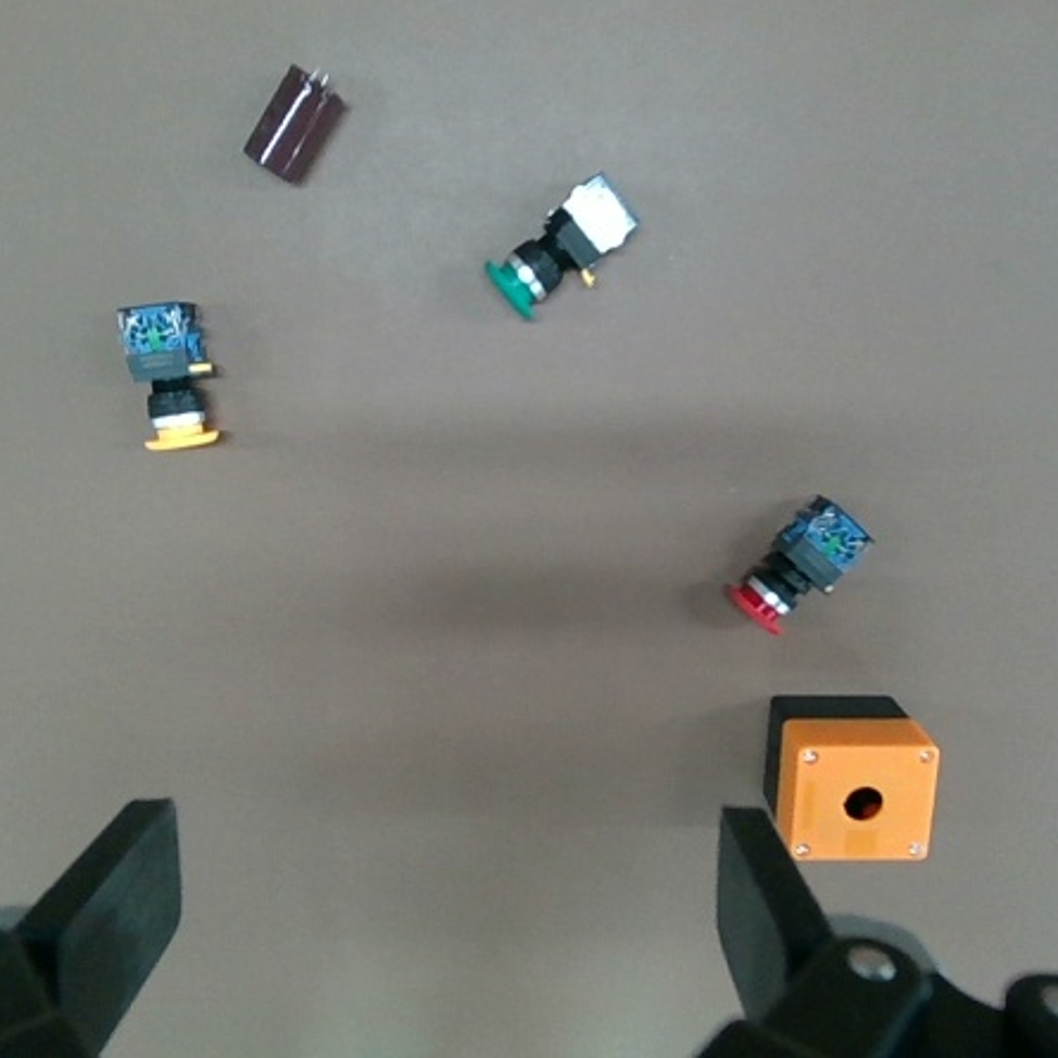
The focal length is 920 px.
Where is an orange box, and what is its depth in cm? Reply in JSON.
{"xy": [857, 790], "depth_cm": 52.3}
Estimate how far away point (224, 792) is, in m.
0.58
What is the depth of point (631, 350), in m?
0.51
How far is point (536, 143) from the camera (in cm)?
48.6
